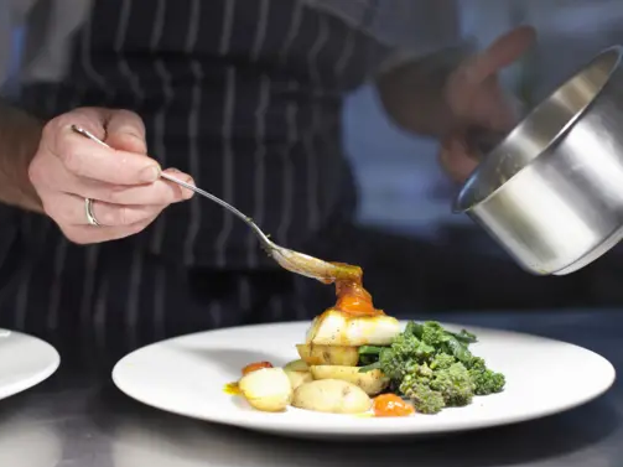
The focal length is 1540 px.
Not the pixel distance, the real one: how far is the metal spoon located at (269, 247) from the green vegetable located at (436, 368) (inches)? -> About 5.8 inches
Along the viewing direction, how far away is the plated food located at (370, 363) (inches)? -> About 35.6 inches
Compare the spot at pixel (363, 366) with the spot at pixel (387, 30): which one is closer to the camera? -> The spot at pixel (363, 366)
Depth reading at the metal spoon located at (269, 247) (inches)? -> About 37.5 inches
Checking: how far is the green vegetable located at (436, 368) from my camera right now (inches)? -> About 33.8 inches
Camera distance of the spot at pixel (451, 383) (inches)? -> About 33.3 inches
Are the camera and the spot at pixel (575, 20) separated by more than 70 inches? Answer yes or no. -> No
So how far is the spot at pixel (363, 366) from the plated food located at (370, 363) (inches)? -> About 0.2 inches
